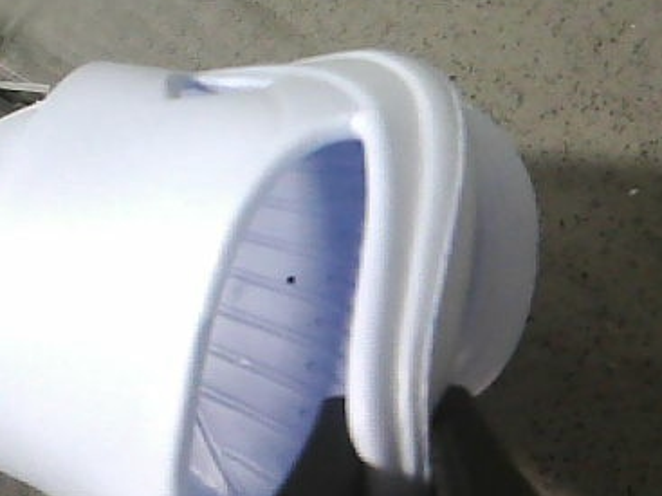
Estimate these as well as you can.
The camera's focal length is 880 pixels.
Of point (x=174, y=85) and point (x=464, y=244), the lower depth value goes to point (x=464, y=244).
The estimated depth of point (x=80, y=365) from the camera is 14.7 centimetres.
From the lens, point (x=222, y=356) is about 17.5 centimetres away.
The depth of point (x=74, y=127) is 16.8 centimetres.
